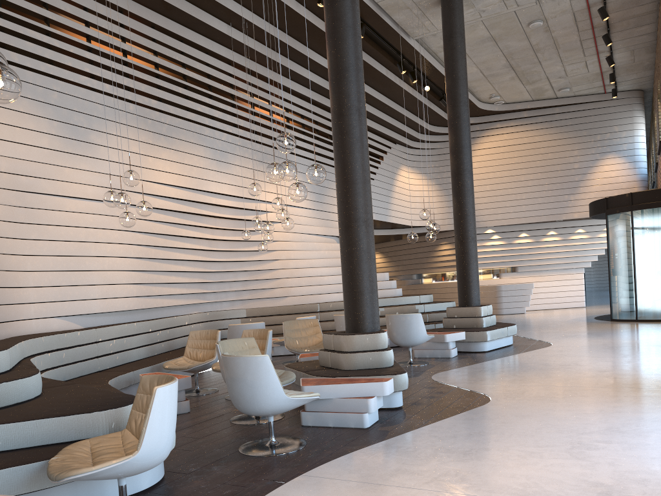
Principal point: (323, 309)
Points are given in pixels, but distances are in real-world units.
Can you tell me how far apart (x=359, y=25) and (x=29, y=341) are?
4.63 meters

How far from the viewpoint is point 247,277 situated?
10746 mm

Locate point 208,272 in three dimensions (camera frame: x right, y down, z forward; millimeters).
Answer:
(-2041, -651, 10095)

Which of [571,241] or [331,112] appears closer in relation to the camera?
[331,112]

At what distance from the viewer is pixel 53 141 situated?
677cm

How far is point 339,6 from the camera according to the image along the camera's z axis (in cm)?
583

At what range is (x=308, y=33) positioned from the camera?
33.6 feet

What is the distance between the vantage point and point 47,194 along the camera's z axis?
22.0 ft

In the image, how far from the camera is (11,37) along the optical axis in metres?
6.36

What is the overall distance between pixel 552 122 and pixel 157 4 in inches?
488

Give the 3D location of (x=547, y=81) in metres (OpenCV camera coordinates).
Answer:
(5.83, -5.93, 14.81)

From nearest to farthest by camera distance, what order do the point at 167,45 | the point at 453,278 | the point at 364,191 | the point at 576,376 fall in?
1. the point at 364,191
2. the point at 576,376
3. the point at 167,45
4. the point at 453,278

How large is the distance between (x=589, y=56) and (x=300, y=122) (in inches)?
279

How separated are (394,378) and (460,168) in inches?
220

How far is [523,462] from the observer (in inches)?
144

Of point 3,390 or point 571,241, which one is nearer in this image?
point 3,390

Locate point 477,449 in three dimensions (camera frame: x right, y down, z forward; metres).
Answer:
(1.09, 0.98, 4.01)

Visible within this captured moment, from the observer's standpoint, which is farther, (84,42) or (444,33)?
(444,33)

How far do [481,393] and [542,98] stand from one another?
43.3 ft

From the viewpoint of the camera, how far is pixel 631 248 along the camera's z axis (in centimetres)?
1227

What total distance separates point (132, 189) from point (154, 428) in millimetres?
5601

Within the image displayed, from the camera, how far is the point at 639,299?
12223 millimetres

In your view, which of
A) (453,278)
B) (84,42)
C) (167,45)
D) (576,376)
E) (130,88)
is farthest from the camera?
(453,278)
